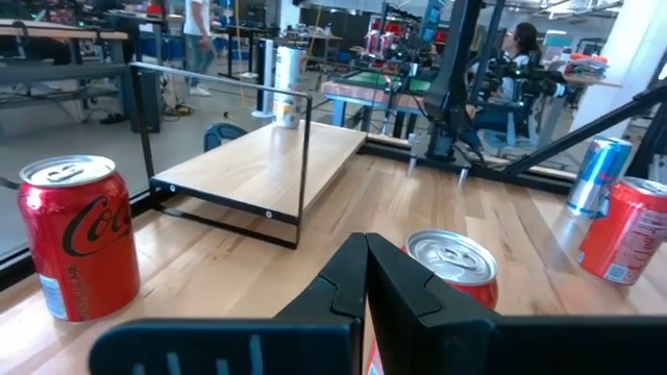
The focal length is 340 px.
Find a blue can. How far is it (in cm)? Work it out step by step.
Position in the image: (608, 154)
Opposite edges: (584, 214), (614, 138)
Size in pixels = √((614 − 584)² + (214 − 138)²) = 82 px
True size ≈ 13.2 cm
Distance = focal length × true size ÷ size in pixels = 340 × 13.2 ÷ 82 = 54.7 cm
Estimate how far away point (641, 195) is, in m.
0.366
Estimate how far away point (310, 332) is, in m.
0.035
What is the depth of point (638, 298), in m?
0.393
